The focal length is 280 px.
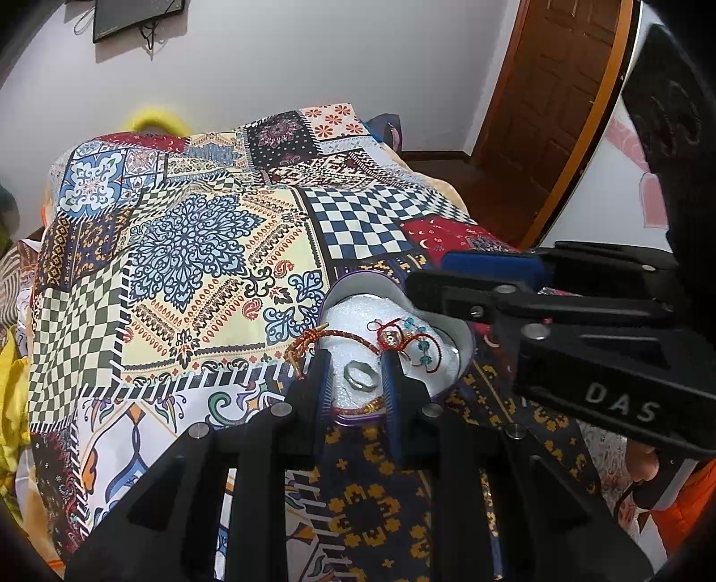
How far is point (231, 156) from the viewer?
1.581 feet

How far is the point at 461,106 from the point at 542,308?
2035 mm

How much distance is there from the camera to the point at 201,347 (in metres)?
0.16

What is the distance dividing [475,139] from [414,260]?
2.04 metres

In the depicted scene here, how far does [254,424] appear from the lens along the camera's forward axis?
0.229 feet

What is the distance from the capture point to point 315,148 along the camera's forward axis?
509 millimetres

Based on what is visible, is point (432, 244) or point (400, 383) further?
point (432, 244)

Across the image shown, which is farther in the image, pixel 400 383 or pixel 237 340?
pixel 237 340

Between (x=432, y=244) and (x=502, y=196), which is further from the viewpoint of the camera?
(x=502, y=196)

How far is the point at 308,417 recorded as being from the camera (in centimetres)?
8.0

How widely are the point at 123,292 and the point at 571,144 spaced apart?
1884 millimetres

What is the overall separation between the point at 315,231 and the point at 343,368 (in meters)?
0.13

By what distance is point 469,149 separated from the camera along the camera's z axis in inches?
71.78

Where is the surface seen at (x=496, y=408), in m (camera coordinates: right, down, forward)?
(0.095, 0.082, 0.160)

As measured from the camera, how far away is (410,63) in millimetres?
1123

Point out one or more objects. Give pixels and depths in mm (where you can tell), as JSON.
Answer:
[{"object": "patchwork bedspread", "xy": [202, 251], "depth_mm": 198}, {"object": "wooden door", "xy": [551, 103], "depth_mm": 1070}, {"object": "red-gold braided cord", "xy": [348, 335]}, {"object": "purple tin box", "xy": [466, 345], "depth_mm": 161}, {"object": "silver ring", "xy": [360, 374]}]

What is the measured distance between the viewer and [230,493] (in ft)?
0.36

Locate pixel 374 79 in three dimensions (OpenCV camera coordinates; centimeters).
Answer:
(8.0, -109.2, 113.2)
